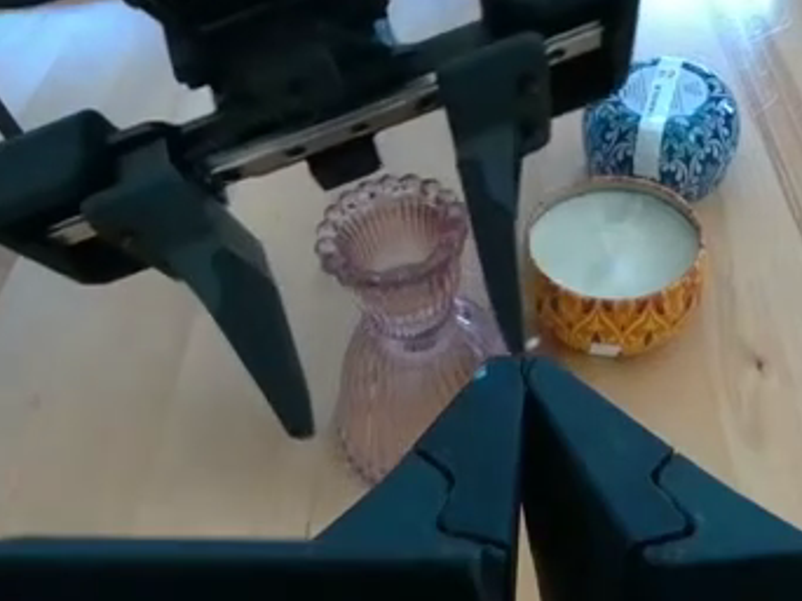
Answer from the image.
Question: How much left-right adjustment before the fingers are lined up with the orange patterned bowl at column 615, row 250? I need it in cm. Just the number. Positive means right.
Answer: 4.7

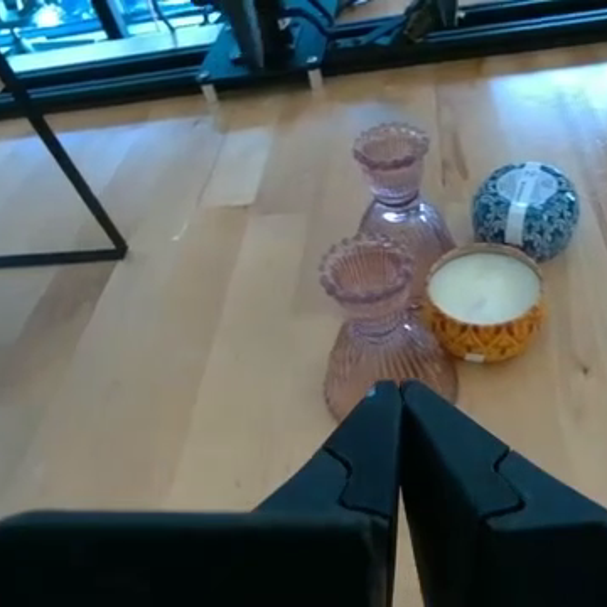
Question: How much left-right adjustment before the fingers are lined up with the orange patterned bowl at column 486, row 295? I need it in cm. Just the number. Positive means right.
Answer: 6.1

